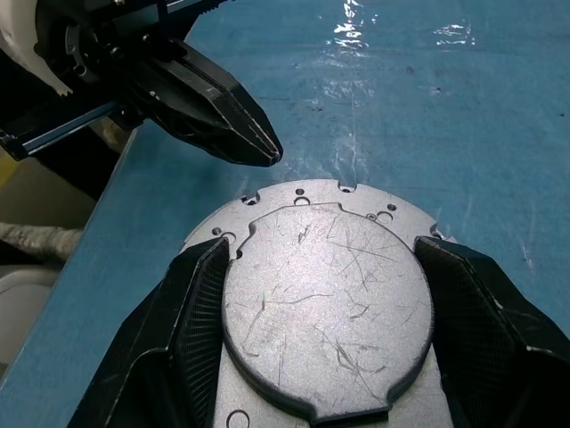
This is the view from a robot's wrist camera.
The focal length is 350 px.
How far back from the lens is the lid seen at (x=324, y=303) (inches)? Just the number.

3.2

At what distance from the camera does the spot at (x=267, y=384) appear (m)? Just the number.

0.069

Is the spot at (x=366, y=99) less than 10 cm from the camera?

No

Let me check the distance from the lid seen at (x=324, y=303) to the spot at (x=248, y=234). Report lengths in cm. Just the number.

3.1

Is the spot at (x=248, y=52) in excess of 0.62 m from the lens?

No

